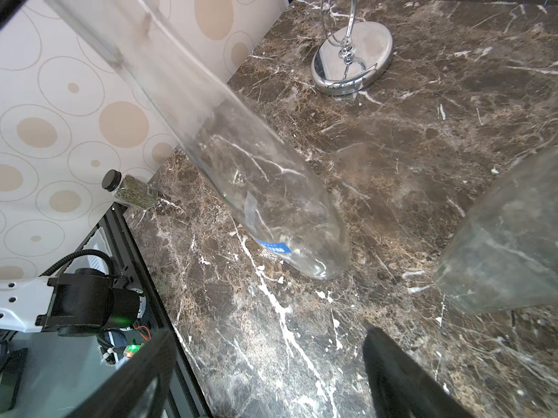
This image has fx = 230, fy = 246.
Need to align with the bottle seen at (525, 253): what's my horizontal and vertical correction? Give it in millimetres. Use a full sentence. The planar move that aligns the end effector with the bottle seen at (525, 253) is 117 millimetres to the right and 22 millimetres up.
How far in the gripper's pointing direction does the bottle seen at (525, 253) lie beyond the fingertips? Give it in millimetres. Use a full sentence. The approach-axis offset between the TCP and the bottle seen at (525, 253) is 26 millimetres.
